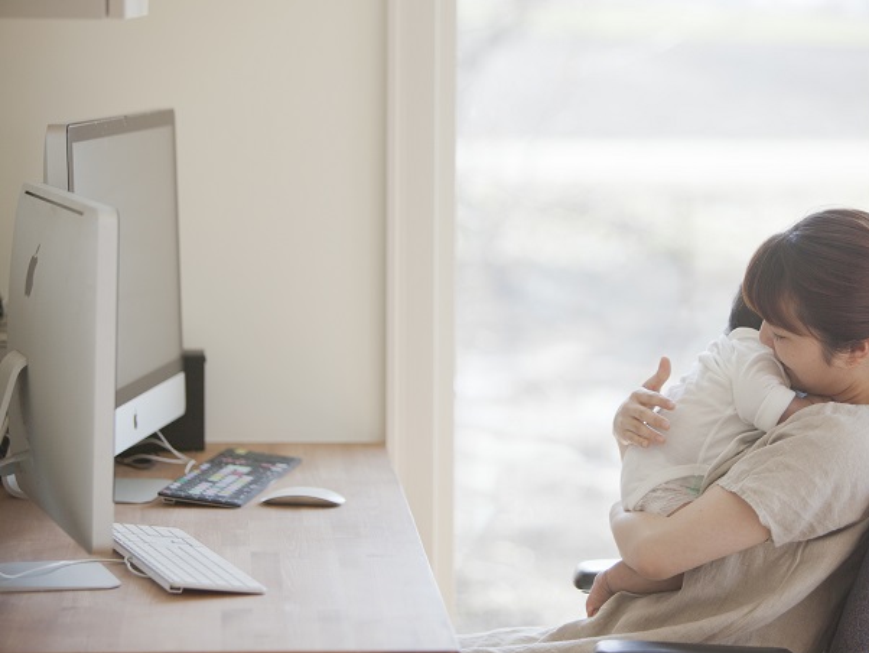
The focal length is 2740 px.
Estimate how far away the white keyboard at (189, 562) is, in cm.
331.4
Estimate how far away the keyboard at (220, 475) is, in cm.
373.1
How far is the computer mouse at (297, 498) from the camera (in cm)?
363.8
